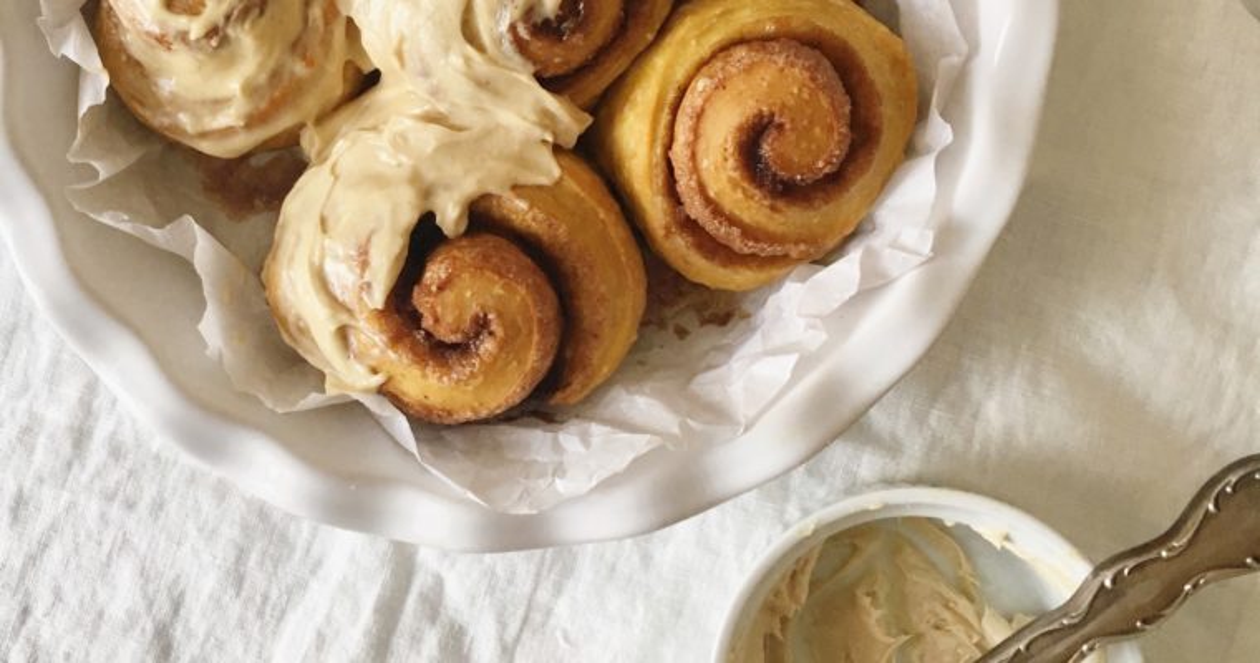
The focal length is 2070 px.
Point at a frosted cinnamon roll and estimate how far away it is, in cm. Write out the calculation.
Position in the image: (463, 284)
Endpoints: (277, 224), (639, 317)
Apparent span = sqrt((639 - 277)^2 + (317 - 224)^2) = 374 px
Actual span ≈ 8.0 cm
Depth = focal length * actual span / apparent span = 2070 * 8.0 / 374 = 44.3 cm
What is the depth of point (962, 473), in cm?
50.9
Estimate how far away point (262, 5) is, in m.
0.450
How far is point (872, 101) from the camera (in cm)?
44.5
